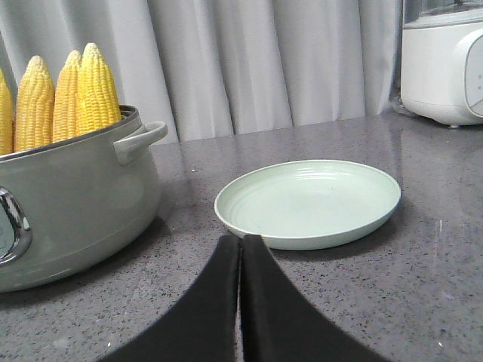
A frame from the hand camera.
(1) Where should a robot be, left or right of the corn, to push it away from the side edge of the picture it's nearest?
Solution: Left.
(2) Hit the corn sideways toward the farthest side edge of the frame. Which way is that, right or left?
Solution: Right.
